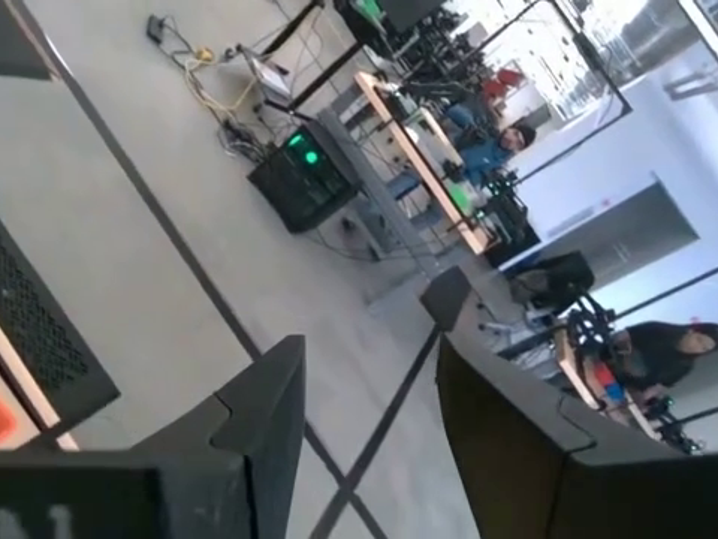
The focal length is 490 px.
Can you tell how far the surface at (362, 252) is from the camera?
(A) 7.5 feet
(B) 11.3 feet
B
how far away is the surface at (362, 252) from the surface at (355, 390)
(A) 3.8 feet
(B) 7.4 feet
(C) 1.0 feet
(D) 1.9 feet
A
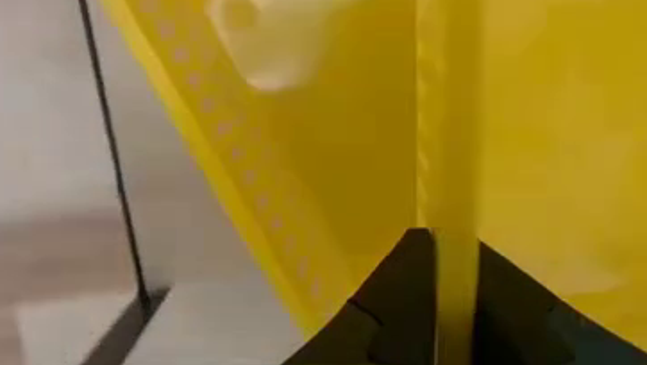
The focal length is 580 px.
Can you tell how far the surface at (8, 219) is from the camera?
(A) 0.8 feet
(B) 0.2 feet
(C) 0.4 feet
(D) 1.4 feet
A
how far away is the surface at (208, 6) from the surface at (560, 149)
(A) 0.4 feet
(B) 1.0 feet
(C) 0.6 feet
A
